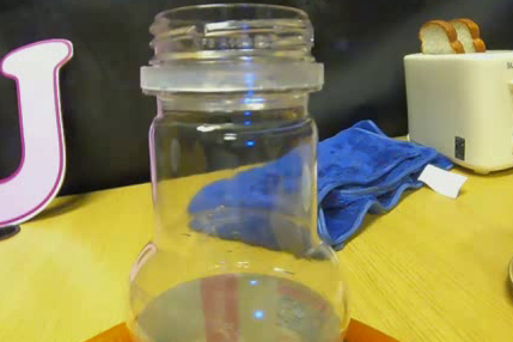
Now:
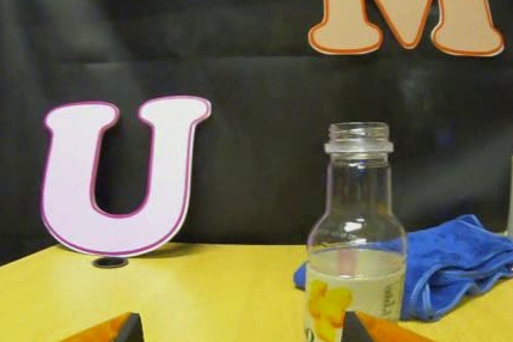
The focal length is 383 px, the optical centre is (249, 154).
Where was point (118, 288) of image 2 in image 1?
[19, 257]
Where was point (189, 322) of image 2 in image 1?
[93, 278]
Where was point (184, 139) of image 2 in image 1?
[50, 86]
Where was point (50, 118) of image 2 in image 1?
out of view
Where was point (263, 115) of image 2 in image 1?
[127, 47]
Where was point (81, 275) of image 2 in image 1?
out of view
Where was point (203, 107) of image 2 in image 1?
[65, 48]
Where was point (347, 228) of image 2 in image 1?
moved
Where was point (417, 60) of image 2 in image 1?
out of view
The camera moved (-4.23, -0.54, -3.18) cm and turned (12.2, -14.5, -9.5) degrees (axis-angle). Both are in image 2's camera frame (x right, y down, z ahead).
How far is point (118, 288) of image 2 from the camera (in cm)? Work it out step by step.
Match in image 1: (19, 257)
Lens distortion: too large to triangulate
Depth by eye ≈ 45.4 cm
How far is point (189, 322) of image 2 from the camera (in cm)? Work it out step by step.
Match in image 1: (93, 278)
Lens distortion: too large to triangulate
Depth by eye ≈ 36.1 cm
